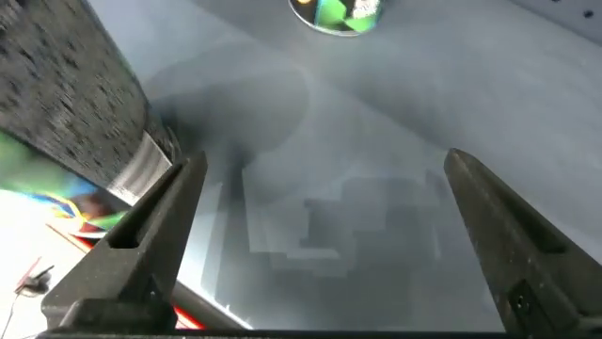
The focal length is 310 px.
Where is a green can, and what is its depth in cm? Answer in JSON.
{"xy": [345, 18], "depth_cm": 18.4}
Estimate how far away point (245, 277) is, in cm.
13.5
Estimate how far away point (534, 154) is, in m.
0.183
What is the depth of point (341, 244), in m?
0.147
